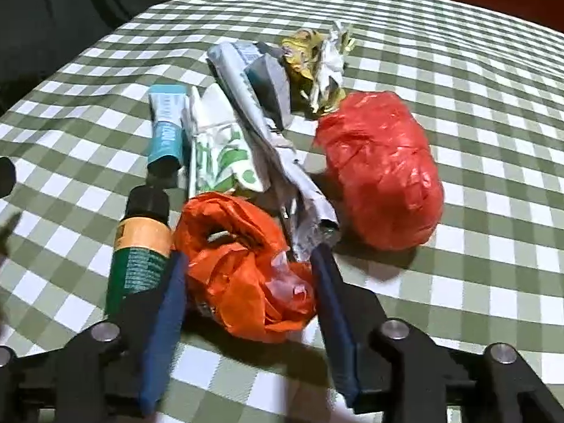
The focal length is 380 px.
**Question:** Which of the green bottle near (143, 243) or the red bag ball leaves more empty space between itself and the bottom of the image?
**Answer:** The red bag ball

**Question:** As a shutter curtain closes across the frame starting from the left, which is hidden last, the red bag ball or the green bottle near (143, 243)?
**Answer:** The red bag ball

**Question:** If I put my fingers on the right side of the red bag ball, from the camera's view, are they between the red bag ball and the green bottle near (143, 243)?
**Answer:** No

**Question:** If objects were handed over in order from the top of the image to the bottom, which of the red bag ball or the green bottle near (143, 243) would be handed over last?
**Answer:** The green bottle

